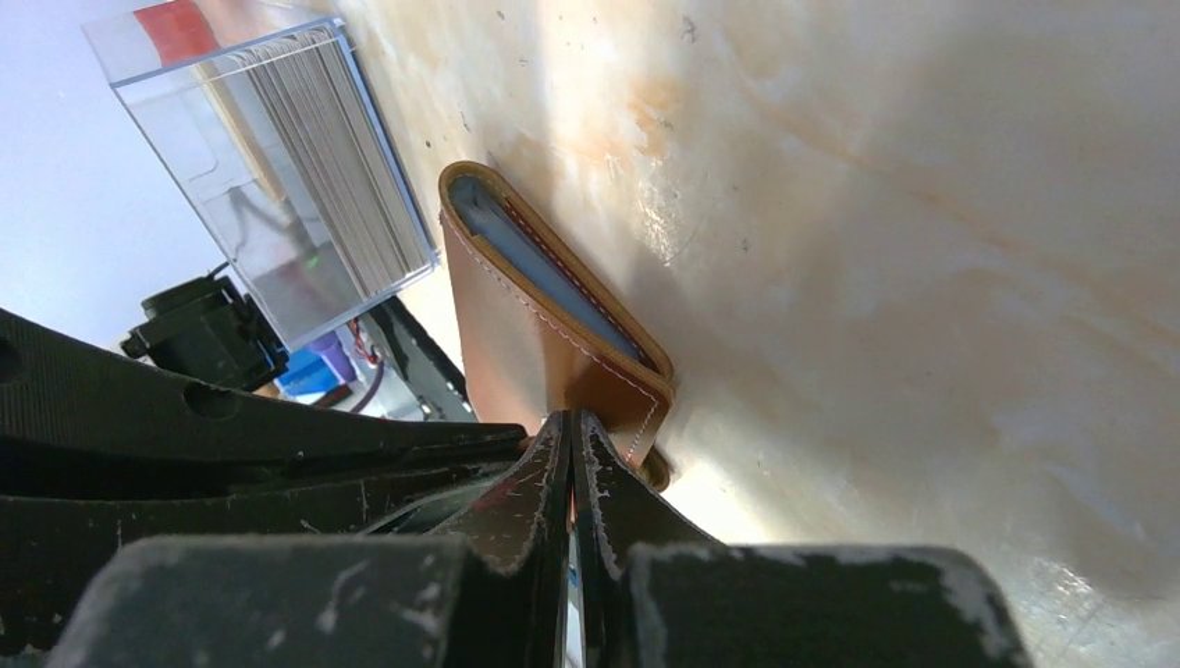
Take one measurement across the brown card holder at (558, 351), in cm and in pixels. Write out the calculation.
Real span ≈ 8.4 cm
Opposite edges: (445, 246), (663, 484)
Span in the image = √((663 − 445)² + (484 − 246)²) = 323 px
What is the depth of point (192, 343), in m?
0.402
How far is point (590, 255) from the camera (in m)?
0.130
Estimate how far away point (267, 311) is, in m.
0.202
